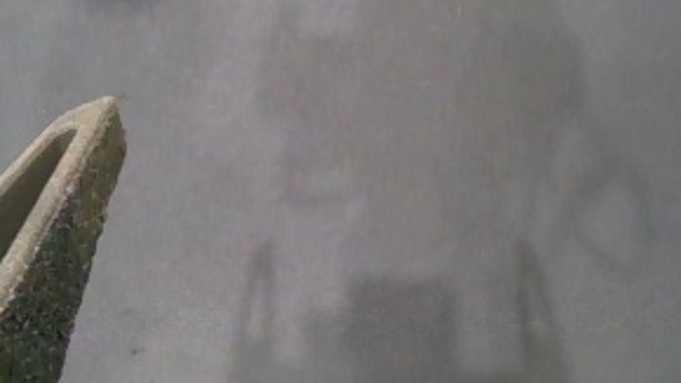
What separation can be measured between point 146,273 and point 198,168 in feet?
0.156

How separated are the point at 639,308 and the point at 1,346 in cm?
27.4

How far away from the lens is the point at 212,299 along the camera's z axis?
31.0 cm

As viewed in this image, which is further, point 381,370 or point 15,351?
point 381,370

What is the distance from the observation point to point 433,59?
317mm

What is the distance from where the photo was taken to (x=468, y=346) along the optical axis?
306 mm

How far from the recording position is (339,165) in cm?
31.4

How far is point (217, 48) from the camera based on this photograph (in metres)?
0.320

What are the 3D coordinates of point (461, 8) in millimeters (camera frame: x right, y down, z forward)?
(51, -78, 319)

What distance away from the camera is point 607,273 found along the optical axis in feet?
1.007

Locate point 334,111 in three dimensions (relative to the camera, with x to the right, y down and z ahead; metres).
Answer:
(-0.003, -0.033, 0.316)

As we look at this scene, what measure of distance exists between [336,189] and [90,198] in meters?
0.203

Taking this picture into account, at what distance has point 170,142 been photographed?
0.316 meters

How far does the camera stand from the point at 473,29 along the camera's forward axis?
0.318 metres

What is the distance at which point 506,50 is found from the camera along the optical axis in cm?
31.7

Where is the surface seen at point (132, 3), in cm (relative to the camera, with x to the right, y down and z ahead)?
(-8.9, -8.0, 32.2)

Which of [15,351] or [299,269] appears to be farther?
[299,269]

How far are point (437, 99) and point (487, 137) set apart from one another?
0.026 m

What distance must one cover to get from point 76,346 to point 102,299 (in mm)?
21

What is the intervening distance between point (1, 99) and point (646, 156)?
0.269 metres
